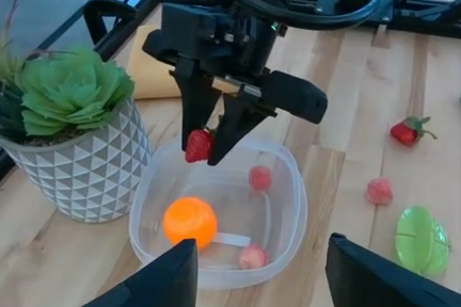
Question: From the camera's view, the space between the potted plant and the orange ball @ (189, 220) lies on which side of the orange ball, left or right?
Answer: left

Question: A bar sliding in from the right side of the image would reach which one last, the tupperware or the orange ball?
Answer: the orange ball

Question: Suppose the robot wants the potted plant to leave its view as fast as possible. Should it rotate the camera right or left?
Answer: right

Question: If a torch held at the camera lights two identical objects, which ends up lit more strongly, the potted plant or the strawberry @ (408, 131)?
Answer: the potted plant

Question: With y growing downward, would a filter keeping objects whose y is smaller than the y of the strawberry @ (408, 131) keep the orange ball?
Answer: no

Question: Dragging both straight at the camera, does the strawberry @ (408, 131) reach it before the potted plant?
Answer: no

